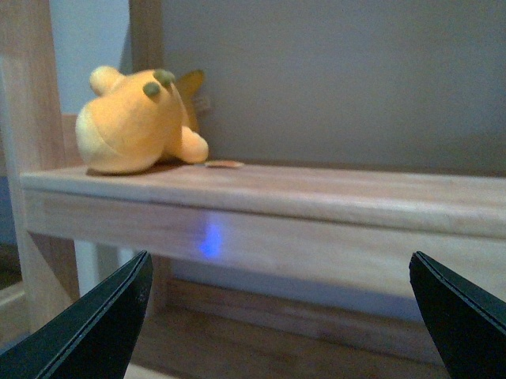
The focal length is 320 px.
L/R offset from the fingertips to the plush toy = Left: 14 cm.
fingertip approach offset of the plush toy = 28 cm.
